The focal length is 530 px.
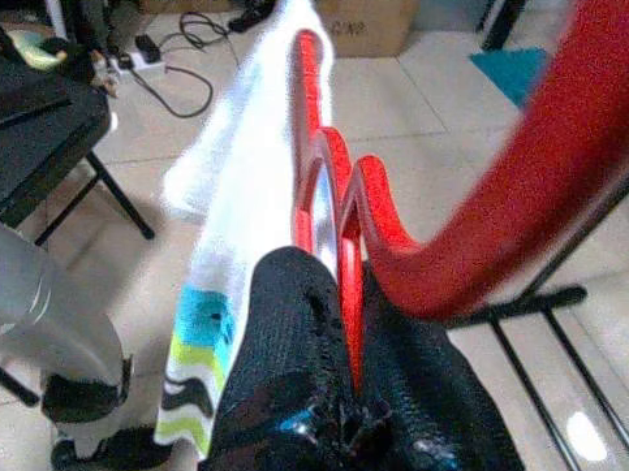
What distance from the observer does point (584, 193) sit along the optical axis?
0.067 m

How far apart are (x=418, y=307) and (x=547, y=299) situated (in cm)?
117.4

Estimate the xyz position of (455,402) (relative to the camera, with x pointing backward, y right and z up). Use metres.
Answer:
(-0.062, 0.016, -0.020)

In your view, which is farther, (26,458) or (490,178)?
(26,458)

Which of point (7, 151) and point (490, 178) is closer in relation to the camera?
point (490, 178)

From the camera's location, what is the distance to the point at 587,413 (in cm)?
101.2

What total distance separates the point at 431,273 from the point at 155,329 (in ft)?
3.245

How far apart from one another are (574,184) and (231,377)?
5.1 cm

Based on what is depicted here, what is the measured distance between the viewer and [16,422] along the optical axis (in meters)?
0.862

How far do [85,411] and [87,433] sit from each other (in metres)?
0.097

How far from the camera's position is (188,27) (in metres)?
1.639

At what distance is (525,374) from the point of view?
3.372 feet

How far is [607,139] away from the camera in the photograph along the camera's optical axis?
0.212 ft

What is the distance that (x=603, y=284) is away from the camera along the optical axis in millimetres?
1208

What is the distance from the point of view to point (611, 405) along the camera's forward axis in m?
1.027

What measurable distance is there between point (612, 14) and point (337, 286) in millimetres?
61

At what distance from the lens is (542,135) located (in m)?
0.067

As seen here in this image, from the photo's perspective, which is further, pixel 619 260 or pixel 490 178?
pixel 619 260

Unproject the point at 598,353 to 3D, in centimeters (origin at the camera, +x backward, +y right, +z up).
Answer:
(-109.3, 57.9, -24.0)

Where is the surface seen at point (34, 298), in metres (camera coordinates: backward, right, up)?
(-0.443, -0.242, -0.054)

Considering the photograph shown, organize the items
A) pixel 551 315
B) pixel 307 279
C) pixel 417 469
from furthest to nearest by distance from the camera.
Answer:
1. pixel 551 315
2. pixel 307 279
3. pixel 417 469

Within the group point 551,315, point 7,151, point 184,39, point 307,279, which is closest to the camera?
point 307,279

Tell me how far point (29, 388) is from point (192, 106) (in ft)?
2.667
